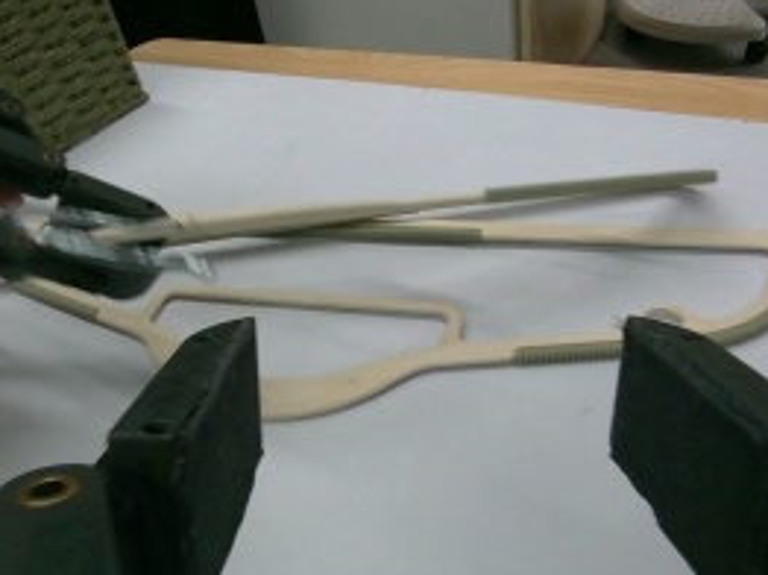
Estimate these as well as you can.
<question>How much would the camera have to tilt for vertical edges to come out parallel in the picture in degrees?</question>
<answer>40 degrees</answer>
